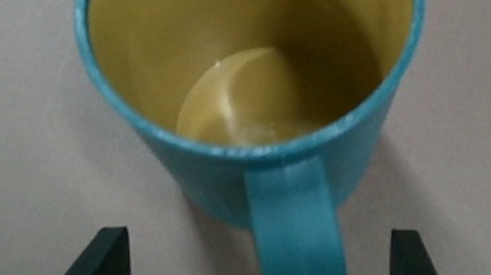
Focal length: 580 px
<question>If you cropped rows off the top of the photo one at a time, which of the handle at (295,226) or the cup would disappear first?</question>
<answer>the cup</answer>
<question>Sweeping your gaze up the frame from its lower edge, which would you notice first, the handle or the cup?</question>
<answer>the handle</answer>
